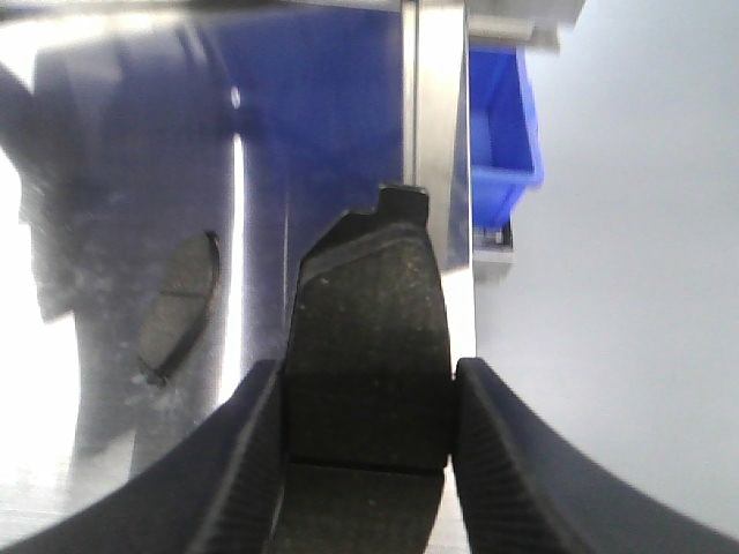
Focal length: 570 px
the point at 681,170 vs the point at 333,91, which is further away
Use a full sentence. Comparing how far the point at 681,170 and the point at 333,91 are from the camera, the farther is the point at 681,170.
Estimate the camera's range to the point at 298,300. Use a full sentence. The depth of the point at 298,300 is 115 millimeters.
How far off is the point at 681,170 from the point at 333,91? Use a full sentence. The point at 681,170 lies at a distance from the point at 333,91 of about 1342 millimeters.
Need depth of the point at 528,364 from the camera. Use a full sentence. From where the picture was taken, the point at 528,364 is about 1215 millimeters away.
